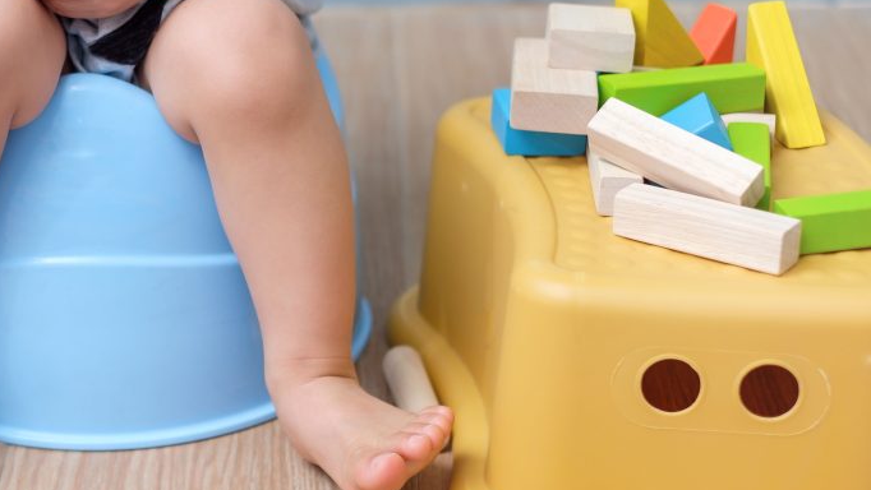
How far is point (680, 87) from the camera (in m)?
1.354
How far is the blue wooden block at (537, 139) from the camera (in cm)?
136.2
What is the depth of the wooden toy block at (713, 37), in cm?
142.7
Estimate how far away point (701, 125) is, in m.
1.314
